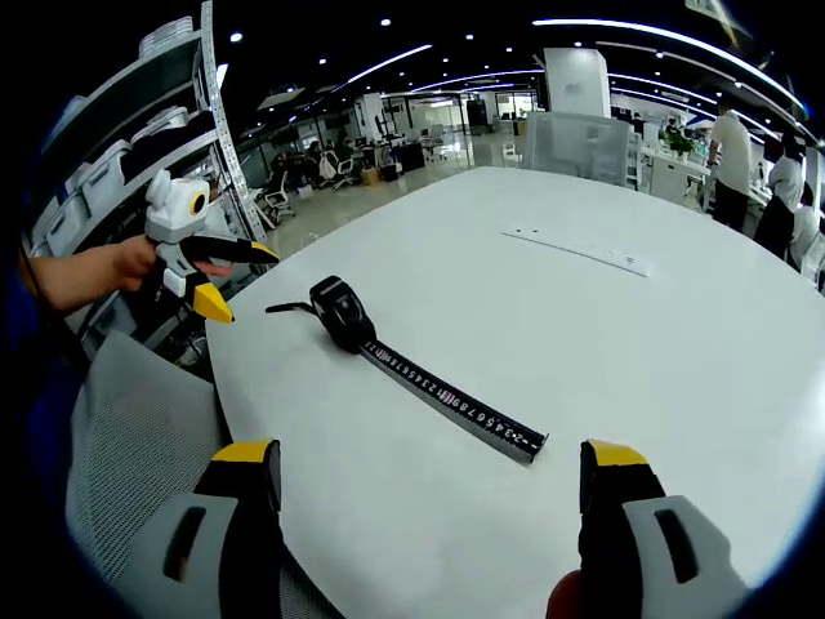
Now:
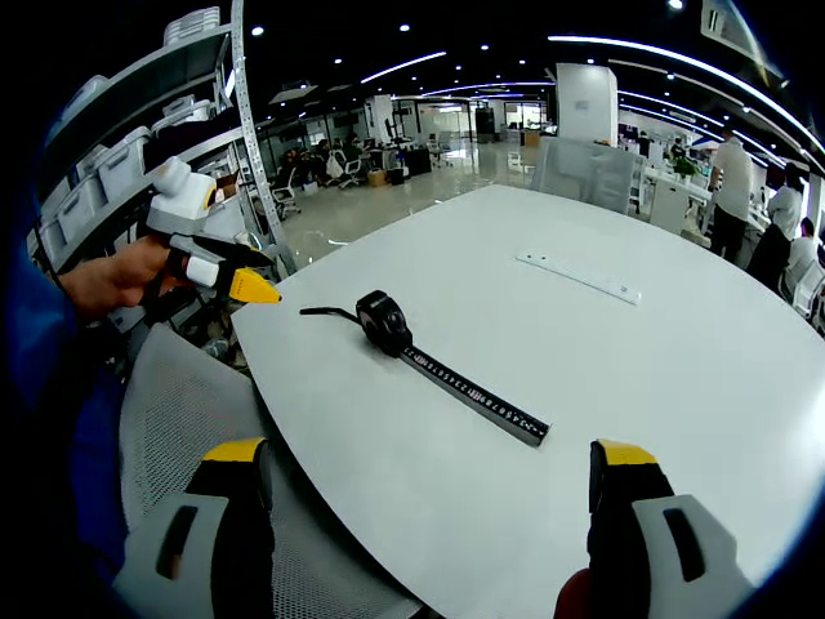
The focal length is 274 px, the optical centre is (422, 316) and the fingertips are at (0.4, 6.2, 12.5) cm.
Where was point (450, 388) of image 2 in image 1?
[416, 389]
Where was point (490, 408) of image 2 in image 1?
[464, 413]
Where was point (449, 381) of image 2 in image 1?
[415, 380]
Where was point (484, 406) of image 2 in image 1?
[456, 411]
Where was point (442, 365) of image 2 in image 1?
[408, 361]
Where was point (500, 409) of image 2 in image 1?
[476, 413]
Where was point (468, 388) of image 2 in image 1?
[438, 389]
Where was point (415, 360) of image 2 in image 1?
[377, 356]
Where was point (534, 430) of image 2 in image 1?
[522, 441]
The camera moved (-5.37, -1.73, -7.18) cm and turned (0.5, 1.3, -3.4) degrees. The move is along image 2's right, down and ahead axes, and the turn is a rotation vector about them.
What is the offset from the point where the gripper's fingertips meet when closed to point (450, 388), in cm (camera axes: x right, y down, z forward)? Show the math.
Match in image 1: (416, 389)
Lens distortion: small
With the camera's turn undone = (416, 389) rotated by (-0.5, -1.3, 3.4) degrees = (405, 391)
Shift in x = 405 − 450 = -45 px
Pixels from centre = 405 − 422 = -17 px
Depth = (focal length × move right − pixels from centre × move ahead) / shift = (274 × (-5.37) − (-17) × (-7.18)) / (-45) = (-1471.38 − 122.06) / (-45) = -1593.44 / (-45) = 35.4 cm
Right of the camera ≈ 3.7 cm
Down from the camera ≈ 9.6 cm
From the fingertips = (right, down, depth) − fingertips = (3.7, 9.6, 35.4) − (0.4, 6.2, 12.5) = (3.3, 3.4, 22.9) cm
Between the fingers? no
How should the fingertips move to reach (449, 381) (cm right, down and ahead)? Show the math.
Match in image 1: (415, 380)
Lens distortion: small
With the camera's turn undone = (415, 380) rotated by (-0.5, -1.3, 3.4) degrees = (405, 382)
Shift in x = 405 − 449 = -44 px
Pixels from centre = 405 − 422 = -17 px
Depth = (focal length × move right − pixels from centre × move ahead) / shift = (274 × (-5.37) − (-17) × (-7.18)) / (-44) = (-1471.38 − 122.06) / (-44) = -1593.44 / (-44) = 36.2 cm
Right of the camera = (x − centre x) × depth / focal length = (449 − 422) × 36.2 / 274 = 3.6 cm
Down from the camera = (y − centre y) × depth / focal length = (381 − 316) × 36.2 / 274 = 8.6 cm
From the fingertips = (right, down, depth) − fingertips = (3.6, 8.6, 36.2) − (0.4, 6.2, 12.5) = (3.2, 2.4, 23.7) cm
Between the fingers? no
